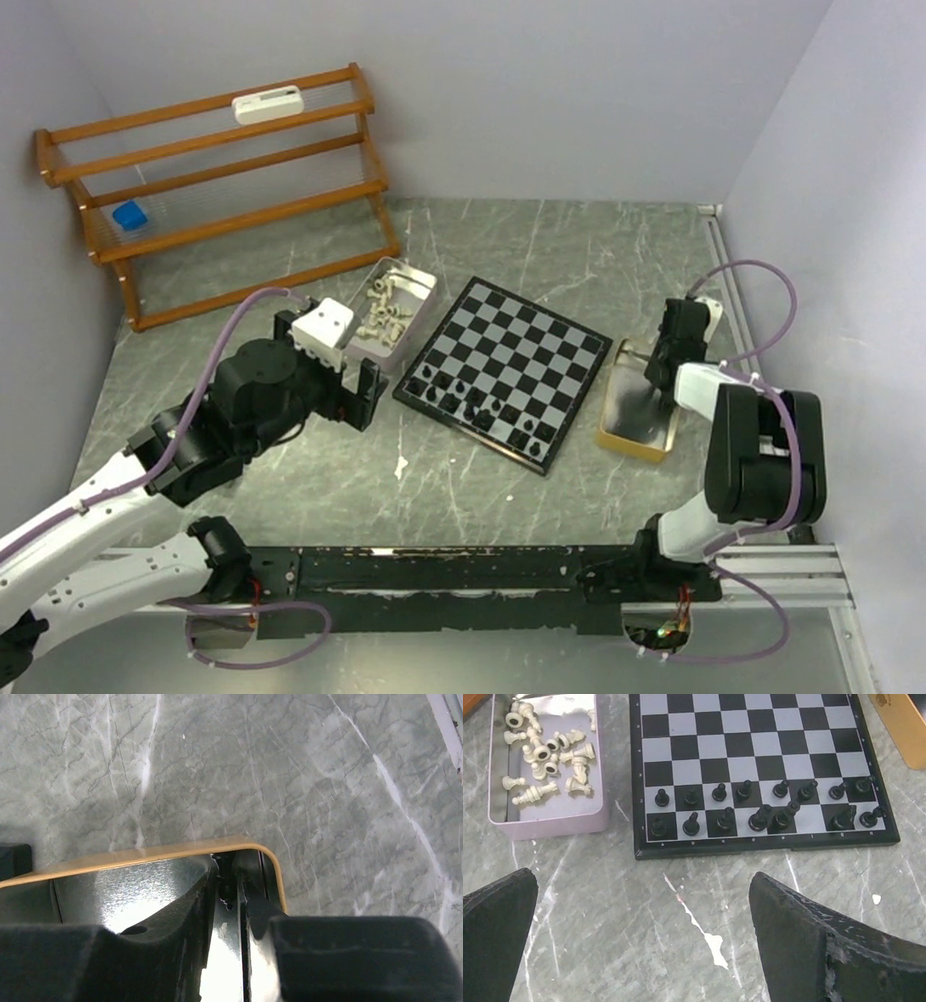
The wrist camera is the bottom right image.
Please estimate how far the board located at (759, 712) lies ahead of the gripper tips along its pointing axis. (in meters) About 0.310m.
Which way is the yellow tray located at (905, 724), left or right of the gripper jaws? right
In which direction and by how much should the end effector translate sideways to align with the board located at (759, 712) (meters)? For the board located at (759, 712): 0.127m right.
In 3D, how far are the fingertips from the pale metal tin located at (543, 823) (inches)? Distance is 9.7in.
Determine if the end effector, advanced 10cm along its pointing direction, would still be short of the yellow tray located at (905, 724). Yes
